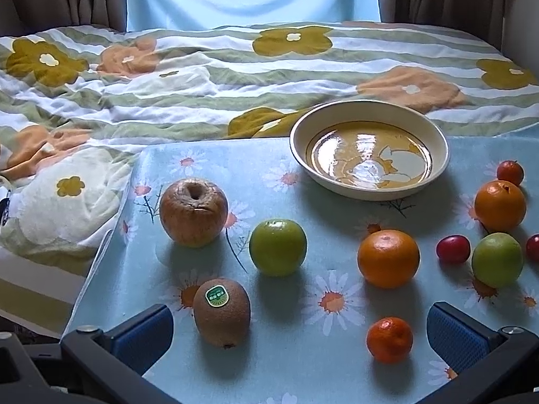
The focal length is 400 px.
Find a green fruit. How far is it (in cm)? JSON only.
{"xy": [277, 241], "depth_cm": 35.9}
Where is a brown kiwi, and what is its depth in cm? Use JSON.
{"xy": [221, 301], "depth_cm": 32.4}
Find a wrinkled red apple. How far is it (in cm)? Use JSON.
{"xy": [194, 207], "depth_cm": 37.3}
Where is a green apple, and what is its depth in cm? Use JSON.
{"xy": [498, 258], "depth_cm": 34.0}
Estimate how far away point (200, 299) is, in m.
0.328
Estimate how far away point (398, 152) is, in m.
0.506
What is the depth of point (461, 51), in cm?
121.8
